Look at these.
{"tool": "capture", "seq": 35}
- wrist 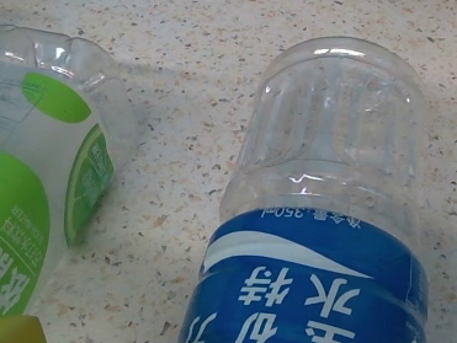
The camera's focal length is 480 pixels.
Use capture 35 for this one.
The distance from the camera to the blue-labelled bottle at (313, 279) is 11.6 centimetres.
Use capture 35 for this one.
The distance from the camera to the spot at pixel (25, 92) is 15.6 centimetres.
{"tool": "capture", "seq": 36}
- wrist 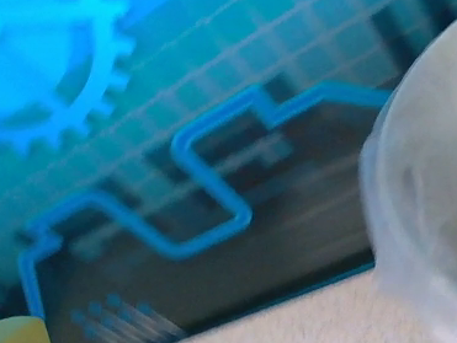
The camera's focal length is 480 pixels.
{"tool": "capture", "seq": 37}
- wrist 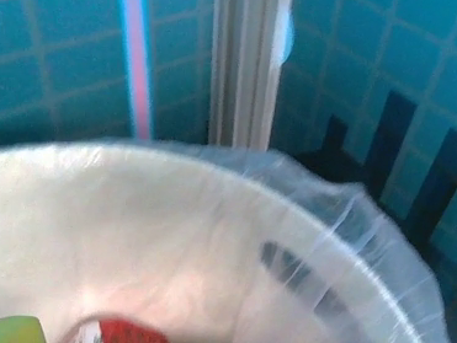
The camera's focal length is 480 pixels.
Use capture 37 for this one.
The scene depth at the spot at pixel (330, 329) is 21.4 centimetres.
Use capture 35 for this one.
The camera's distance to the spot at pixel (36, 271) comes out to 15.4 centimetres.
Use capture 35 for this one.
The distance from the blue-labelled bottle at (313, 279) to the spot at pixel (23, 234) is 8.5 centimetres.
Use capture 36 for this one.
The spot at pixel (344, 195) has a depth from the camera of 53.1 centimetres.
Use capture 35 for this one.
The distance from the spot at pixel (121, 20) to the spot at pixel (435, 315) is 21.7 centimetres.
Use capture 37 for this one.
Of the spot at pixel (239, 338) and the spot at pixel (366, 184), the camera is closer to the spot at pixel (239, 338).
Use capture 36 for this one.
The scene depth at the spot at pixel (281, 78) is 43.4 centimetres.
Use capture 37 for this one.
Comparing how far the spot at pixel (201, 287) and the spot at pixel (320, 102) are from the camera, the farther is the spot at pixel (320, 102).
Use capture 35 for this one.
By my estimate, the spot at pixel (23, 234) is 14.6 centimetres from the camera.
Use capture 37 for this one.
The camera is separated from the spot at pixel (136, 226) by 25.3 centimetres.
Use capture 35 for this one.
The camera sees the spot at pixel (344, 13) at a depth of 26.8 centimetres.
